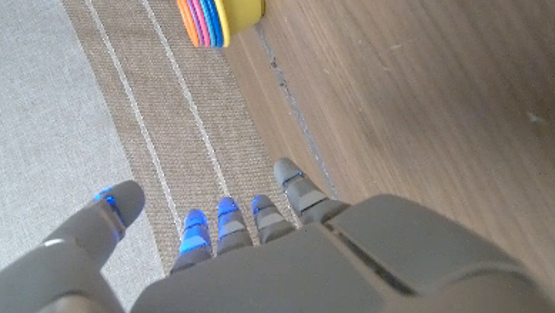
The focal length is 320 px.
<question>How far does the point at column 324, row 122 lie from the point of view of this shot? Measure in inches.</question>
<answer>11.5 inches</answer>
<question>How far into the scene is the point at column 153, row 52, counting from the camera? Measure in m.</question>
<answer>0.633 metres</answer>
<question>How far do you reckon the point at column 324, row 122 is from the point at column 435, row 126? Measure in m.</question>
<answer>0.129 metres</answer>
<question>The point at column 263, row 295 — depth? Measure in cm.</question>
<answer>6.1 centimetres</answer>
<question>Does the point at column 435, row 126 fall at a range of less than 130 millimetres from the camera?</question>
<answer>no</answer>
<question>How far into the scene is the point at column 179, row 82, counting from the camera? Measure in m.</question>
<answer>0.629 metres</answer>
